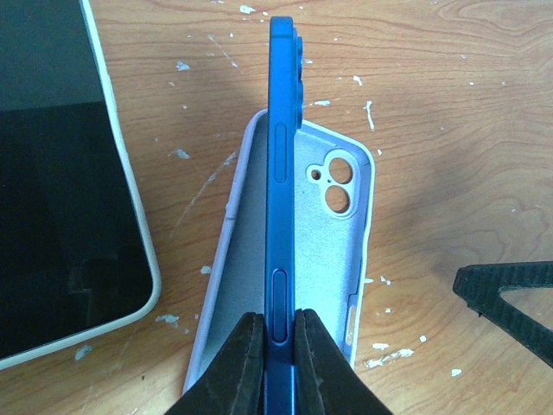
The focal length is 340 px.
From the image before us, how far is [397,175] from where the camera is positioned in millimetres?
213

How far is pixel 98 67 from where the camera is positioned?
0.459ft

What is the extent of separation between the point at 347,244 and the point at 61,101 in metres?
0.149

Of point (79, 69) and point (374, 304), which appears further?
point (374, 304)

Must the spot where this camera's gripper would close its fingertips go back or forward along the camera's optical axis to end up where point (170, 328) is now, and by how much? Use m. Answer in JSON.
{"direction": "forward", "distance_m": 0.049}

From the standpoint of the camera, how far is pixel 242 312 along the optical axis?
15.6cm

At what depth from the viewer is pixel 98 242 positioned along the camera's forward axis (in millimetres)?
128

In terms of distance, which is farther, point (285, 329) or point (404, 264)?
point (404, 264)

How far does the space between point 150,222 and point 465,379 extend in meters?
0.204

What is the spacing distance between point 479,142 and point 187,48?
21.8 cm

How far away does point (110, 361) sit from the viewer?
13.3cm

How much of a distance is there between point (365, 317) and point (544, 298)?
164 mm

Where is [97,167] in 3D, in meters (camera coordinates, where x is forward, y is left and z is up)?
(0.133, 0.070, 0.016)

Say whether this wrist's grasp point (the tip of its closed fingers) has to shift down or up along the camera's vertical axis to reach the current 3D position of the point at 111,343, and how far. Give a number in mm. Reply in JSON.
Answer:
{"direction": "down", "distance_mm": 19}

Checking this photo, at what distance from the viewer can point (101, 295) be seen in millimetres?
125

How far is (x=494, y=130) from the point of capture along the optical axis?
26.4cm

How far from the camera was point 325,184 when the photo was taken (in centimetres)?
18.8

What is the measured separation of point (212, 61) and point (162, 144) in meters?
0.055

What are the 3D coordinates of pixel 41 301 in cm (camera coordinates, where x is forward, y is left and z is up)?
(11.8, 8.2, -3.3)

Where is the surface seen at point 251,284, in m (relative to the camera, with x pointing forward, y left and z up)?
(0.161, 0.011, -0.036)

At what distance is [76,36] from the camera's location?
0.139 metres

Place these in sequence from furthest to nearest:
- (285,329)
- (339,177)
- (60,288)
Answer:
(339,177)
(60,288)
(285,329)

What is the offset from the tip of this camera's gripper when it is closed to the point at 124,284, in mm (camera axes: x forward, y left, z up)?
(34, 58, 6)

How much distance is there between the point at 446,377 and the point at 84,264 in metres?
0.203

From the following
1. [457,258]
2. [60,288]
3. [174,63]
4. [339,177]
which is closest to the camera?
[60,288]

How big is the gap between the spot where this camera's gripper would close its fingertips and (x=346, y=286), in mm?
92
